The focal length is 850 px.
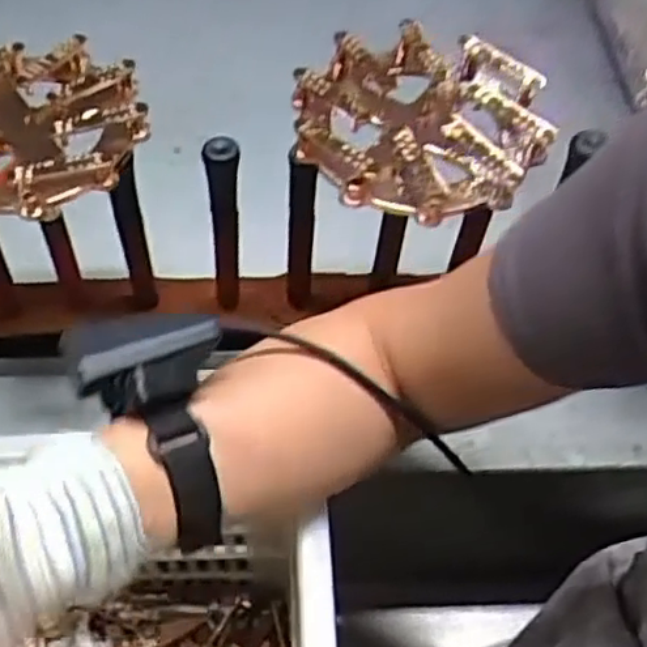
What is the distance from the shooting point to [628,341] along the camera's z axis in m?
0.341

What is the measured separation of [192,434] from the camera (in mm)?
378

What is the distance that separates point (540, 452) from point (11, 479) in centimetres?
35.2

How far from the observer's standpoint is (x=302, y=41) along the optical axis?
1.023 metres

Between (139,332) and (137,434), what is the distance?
0.736ft

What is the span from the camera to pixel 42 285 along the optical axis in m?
0.597

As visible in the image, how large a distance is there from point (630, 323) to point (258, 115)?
811mm

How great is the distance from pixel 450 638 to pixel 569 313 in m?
0.408

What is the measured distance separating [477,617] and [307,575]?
297 millimetres

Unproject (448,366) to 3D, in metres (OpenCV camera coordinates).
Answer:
(0.061, 0.021, 0.417)

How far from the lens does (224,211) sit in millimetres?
523

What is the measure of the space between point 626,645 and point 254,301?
1.046ft

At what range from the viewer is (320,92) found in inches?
19.01

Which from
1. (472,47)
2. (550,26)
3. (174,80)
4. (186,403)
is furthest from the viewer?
(174,80)

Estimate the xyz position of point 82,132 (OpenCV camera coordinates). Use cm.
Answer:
(-12.9, -10.3, 45.3)

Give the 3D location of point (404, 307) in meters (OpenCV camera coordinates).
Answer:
(0.041, -0.008, 0.432)

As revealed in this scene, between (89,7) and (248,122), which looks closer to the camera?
(89,7)

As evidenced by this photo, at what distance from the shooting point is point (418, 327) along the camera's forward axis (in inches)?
16.66

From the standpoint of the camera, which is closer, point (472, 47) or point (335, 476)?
point (335, 476)

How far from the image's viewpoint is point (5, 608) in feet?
1.032

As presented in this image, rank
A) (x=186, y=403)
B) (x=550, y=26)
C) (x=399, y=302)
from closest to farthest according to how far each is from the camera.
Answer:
(x=186, y=403) < (x=399, y=302) < (x=550, y=26)

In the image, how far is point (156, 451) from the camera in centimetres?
37.1

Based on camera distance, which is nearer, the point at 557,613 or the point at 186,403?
the point at 186,403
